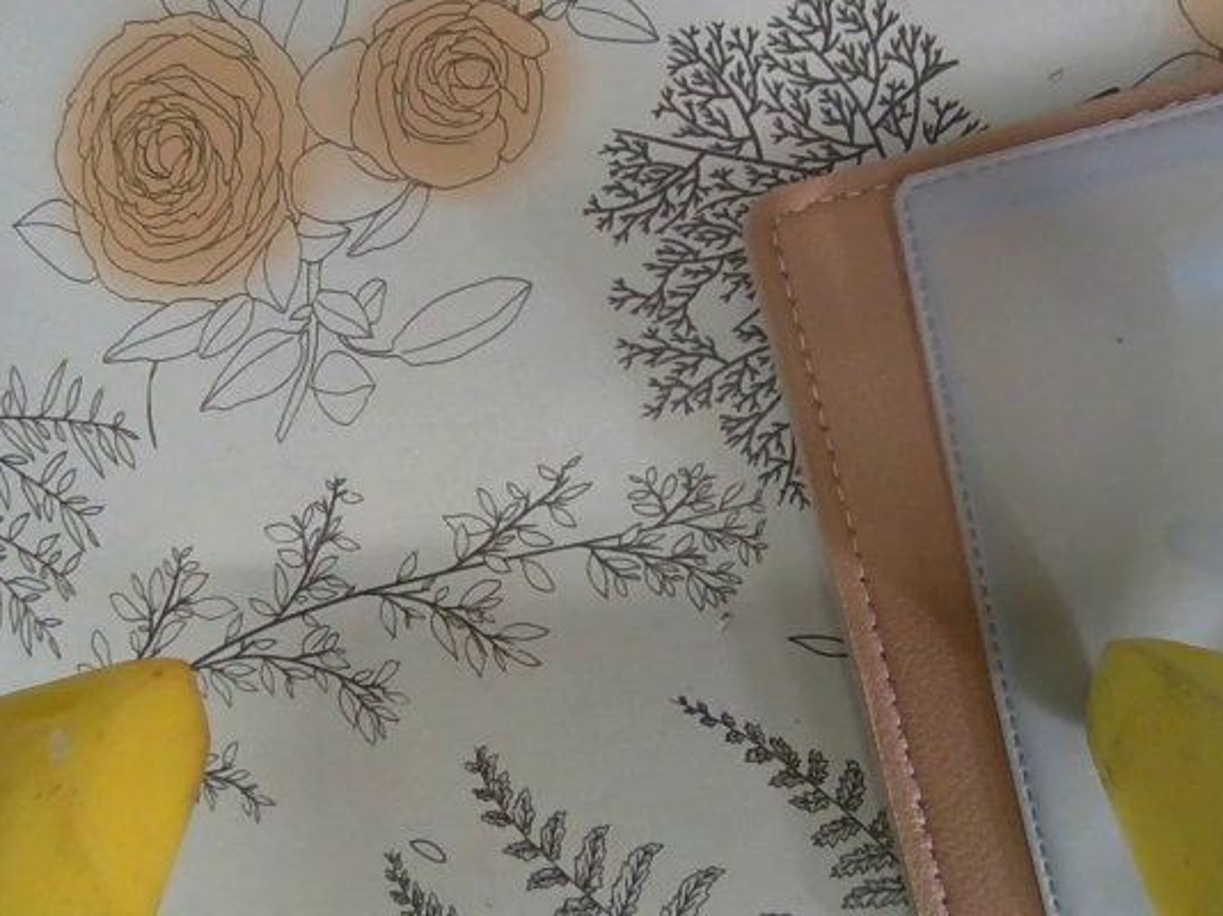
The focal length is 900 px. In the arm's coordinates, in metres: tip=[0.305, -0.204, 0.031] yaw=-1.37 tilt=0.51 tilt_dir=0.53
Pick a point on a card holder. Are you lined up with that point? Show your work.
Card holder: pixel (1024, 319)
Going straight down, the gripper lands at: (669, 647)
Error right in the picture ≈ 0.043 m
Error up in the picture ≈ 0.039 m
Picture right, in the arm's axes = (cos(yaw), sin(yaw)) = (cos(-1.37), sin(-1.37)) = (0.199, -0.980)
Picture up, in the arm's axes = (-sin(yaw), cos(yaw)) = (0.980, 0.199)
Move = error right × picture right + error up × picture up = 0.043 × (0.199, -0.980) + 0.039 × (0.980, 0.199) = (0.047, -0.034) m
New position = tip + move = (0.305, -0.204) + (0.047, -0.034) = (0.352, -0.238) m
Length of the move = √(0.047² + (-0.034)²) = 0.058 m
Lined up (within 0.02 m)? 0.058 ≥ 0.02, so no
